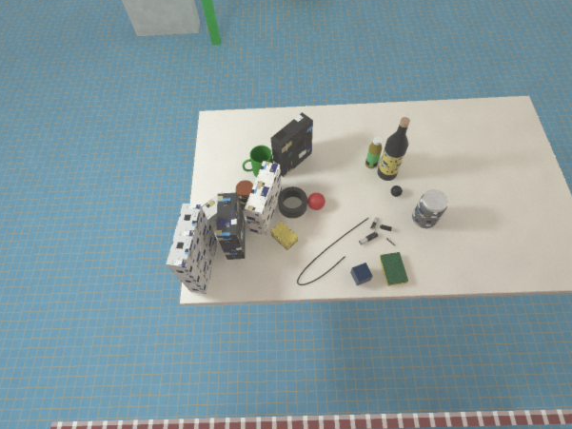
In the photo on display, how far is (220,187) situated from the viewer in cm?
151.3

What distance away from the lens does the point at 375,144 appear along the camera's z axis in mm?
1409

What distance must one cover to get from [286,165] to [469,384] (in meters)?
1.47

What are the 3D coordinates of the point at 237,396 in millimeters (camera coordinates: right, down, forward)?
(-246, 919, 1960)

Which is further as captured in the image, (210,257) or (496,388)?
(496,388)

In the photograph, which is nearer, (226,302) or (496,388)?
(226,302)

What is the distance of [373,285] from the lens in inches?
51.59

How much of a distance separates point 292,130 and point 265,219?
0.33 metres

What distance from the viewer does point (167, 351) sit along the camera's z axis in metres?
2.07

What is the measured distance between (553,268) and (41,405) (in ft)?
7.82

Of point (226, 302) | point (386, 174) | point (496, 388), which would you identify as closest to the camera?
point (226, 302)

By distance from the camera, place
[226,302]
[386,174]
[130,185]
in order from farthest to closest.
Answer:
1. [130,185]
2. [386,174]
3. [226,302]

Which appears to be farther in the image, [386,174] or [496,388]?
[496,388]

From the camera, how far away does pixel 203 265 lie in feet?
4.10

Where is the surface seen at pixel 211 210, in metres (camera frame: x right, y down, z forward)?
(-0.265, -0.014, 1.379)

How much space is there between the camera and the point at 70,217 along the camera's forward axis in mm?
2476

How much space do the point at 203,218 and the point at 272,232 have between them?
274mm

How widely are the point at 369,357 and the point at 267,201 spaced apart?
3.858 feet

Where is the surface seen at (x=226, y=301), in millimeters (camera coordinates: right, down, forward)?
(-199, 291, 1304)

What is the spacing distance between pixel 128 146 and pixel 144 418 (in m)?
1.74

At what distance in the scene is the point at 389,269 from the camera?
1309mm

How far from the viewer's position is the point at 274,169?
133.7cm

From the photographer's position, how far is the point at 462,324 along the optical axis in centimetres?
208.4
